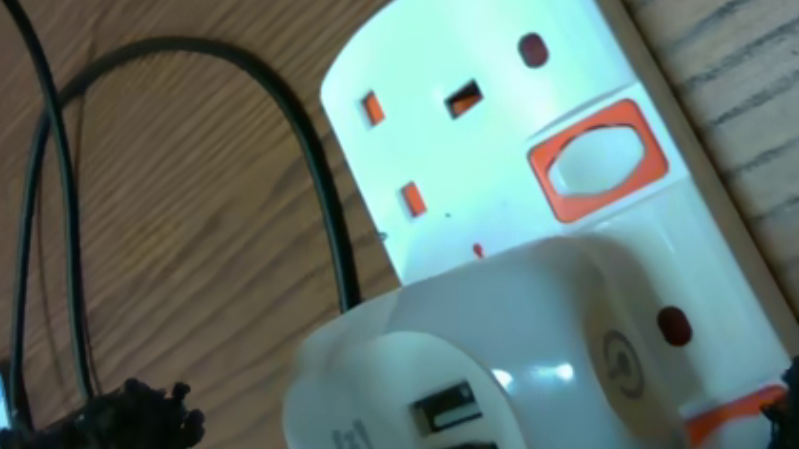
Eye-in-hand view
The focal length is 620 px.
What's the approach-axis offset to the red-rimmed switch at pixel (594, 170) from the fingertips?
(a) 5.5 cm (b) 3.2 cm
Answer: b
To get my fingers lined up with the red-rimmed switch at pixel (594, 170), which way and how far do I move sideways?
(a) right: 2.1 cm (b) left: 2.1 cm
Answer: a
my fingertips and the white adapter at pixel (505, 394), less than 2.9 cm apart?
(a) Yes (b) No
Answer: a
